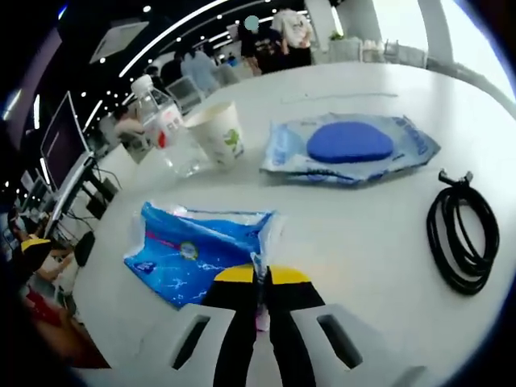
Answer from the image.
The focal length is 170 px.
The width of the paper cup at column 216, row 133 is 5.6 cm.
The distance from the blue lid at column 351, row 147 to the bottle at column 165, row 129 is 23.7 cm.
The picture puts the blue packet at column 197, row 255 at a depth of 13.9 cm.
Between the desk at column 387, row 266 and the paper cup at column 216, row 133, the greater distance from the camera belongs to the paper cup.
